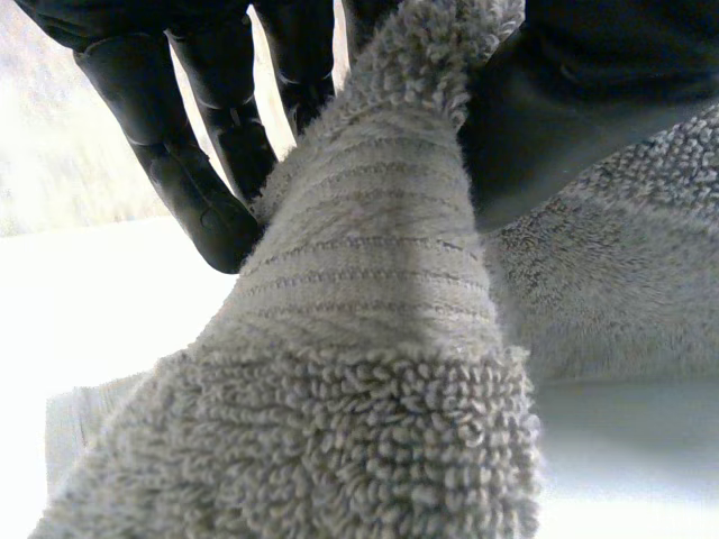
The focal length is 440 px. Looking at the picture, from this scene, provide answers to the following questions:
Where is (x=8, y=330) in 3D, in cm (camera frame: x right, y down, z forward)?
(-28.4, 4.6, 35.2)

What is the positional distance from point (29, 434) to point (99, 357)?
0.237ft

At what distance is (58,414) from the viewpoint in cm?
24.2

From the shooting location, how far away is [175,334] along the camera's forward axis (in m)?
0.337

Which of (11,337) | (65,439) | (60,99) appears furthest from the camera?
(60,99)

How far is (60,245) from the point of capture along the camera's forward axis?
54.7 cm

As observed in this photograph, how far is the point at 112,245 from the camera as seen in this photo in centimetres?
53.7

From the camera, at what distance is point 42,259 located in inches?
19.71

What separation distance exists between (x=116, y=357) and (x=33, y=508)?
0.394 ft

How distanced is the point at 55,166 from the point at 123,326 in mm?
321

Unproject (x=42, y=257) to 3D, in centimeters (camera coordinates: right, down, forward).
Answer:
(-37.1, -1.8, 50.9)

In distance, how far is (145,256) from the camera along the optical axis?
1.621ft

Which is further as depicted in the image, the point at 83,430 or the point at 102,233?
the point at 102,233

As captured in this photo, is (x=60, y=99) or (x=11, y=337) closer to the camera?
(x=11, y=337)

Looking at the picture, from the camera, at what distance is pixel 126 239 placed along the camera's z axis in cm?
55.9

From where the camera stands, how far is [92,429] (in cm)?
23.4

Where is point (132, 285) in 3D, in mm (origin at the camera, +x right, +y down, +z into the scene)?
(-220, 12, 423)

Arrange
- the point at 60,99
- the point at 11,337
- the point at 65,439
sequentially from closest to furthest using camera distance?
the point at 65,439 → the point at 11,337 → the point at 60,99

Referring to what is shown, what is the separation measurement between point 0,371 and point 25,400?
5.0 centimetres

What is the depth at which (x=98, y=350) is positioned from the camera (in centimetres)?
31.9

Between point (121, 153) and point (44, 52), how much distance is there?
5.06 inches

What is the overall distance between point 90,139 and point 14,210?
130 mm
